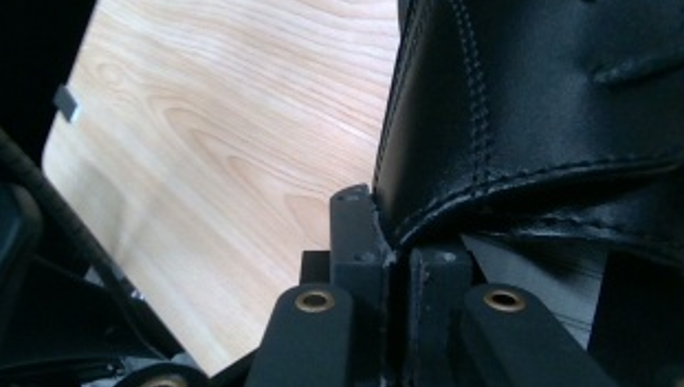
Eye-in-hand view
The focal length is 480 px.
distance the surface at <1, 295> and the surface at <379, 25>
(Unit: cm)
33.4 centimeters
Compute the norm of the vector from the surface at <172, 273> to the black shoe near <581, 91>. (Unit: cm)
31.1 centimeters
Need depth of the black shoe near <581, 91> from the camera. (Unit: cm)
8.3 centimeters
